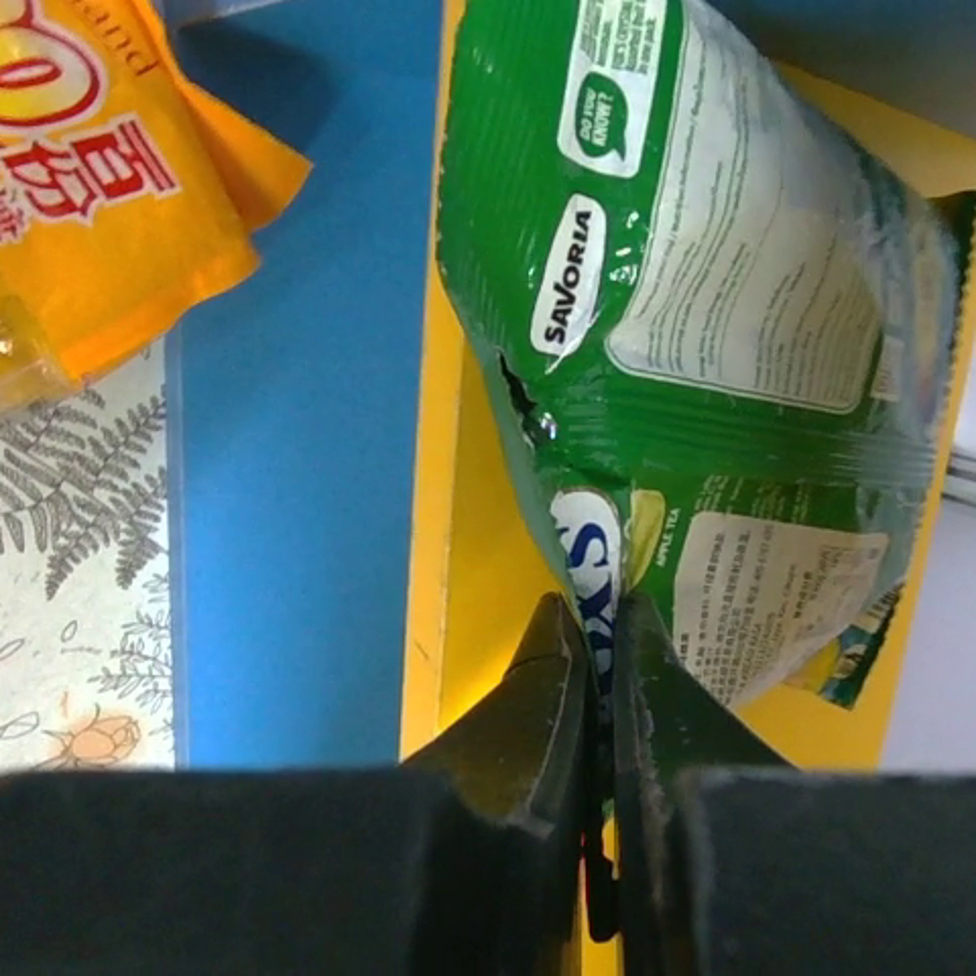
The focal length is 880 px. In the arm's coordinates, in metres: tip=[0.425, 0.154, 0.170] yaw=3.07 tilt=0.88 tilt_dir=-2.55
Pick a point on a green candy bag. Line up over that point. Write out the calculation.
Green candy bag: pixel (702, 269)
Spot straight below the gripper: (511, 560)
Error right in the picture ~ 0.013 m
Error up in the picture ~ 0.055 m
Picture right, in the arm's axes = (cos(yaw), sin(yaw)) = (cos(3.07), sin(3.07)) = (-0.997, 0.072)
Picture up, in the arm's axes = (-sin(yaw), cos(yaw)) = (-0.072, -0.997)
Move = error right * picture right + error up * picture up = 0.013 * (-0.997, 0.072) + 0.055 * (-0.072, -0.997) = (-0.017, -0.054) m
Target = tip + move = (0.425, 0.154) + (-0.017, -0.054) = (0.408, 0.100) m
Length of the move = sqrt((-0.017)**2 + (-0.054)**2) = 0.057 m
Already lined up (within 0.02 m)? 0.057 >= 0.02, so no
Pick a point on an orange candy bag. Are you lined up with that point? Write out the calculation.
Orange candy bag: pixel (7, 194)
Spot straight below the gripper: (511, 560)
Error right in the picture ~ -0.052 m
Error up in the picture ~ 0.065 m
Picture right, in the arm's axes = (cos(yaw), sin(yaw)) = (cos(3.07), sin(3.07)) = (-0.997, 0.072)
Picture up, in the arm's axes = (-sin(yaw), cos(yaw)) = (-0.072, -0.997)
Move = error right * picture right + error up * picture up = -0.052 * (-0.997, 0.072) + 0.065 * (-0.072, -0.997) = (0.047, -0.069) m
Target = tip + move = (0.425, 0.154) + (0.047, -0.069) = (0.472, 0.085) m
Length of the move = sqrt(0.047**2 + (-0.069)**2) = 0.083 m
Lined up (within 0.02 m)? 0.083 >= 0.02, so no
